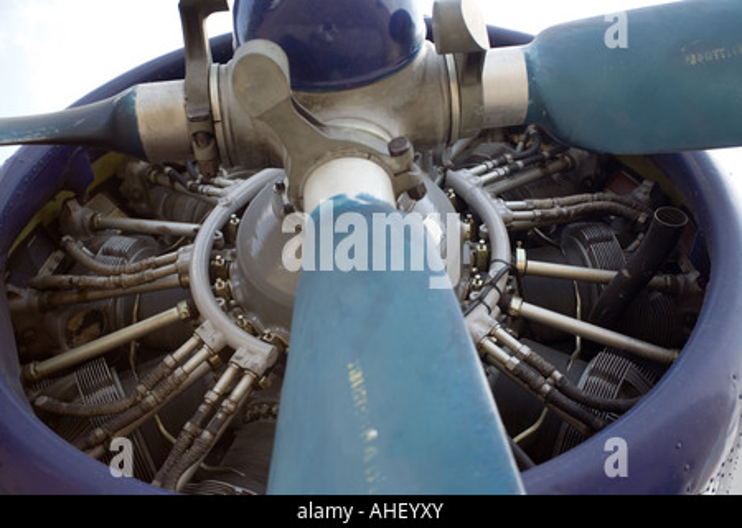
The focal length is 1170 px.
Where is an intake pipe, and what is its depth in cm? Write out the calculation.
Location: (640, 266)
Endpoints: (597, 324), (680, 210)
Size in pixels = √((680 - 597)² + (324 - 210)²) = 141 px
Actual size ≈ 22.4 cm
Depth = focal length · actual size / size in pixels = 1170 · 22.4 / 141 = 185.9 cm
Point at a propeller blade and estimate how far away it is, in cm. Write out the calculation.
Location: (381, 372)
Endpoints: (335, 200), (414, 490)
Size in pixels = √((414 - 335)² + (490 - 200)²) = 301 px
Actual size ≈ 30.9 cm
Depth = focal length · actual size / size in pixels = 1170 · 30.9 / 301 = 120.1 cm
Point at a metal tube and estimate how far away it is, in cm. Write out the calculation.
Location: (101, 345)
Endpoints: (23, 377), (182, 312)
Size in pixels = √((182 - 23)² + (377 - 312)²) = 172 px
Actual size ≈ 27.5 cm
Depth = focal length · actual size / size in pixels = 1170 · 27.5 / 172 = 187.1 cm
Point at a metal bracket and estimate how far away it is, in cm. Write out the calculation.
Location: (305, 127)
Endpoints: (230, 66), (404, 192)
Size in pixels = √((404 - 230)² + (192 - 66)²) = 215 px
Actual size ≈ 26.9 cm
Depth = focal length · actual size / size in pixels = 1170 · 26.9 / 215 = 146.4 cm
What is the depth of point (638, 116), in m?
1.600
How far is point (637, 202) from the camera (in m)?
2.069
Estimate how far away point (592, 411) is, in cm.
178.8
